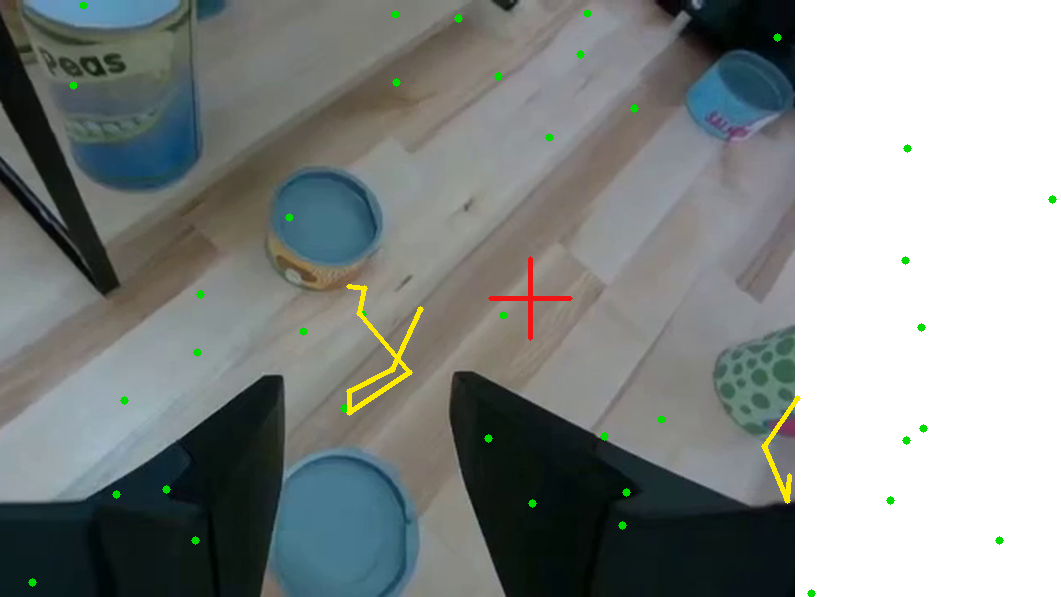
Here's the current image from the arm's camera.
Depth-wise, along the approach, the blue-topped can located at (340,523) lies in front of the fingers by 81 mm.
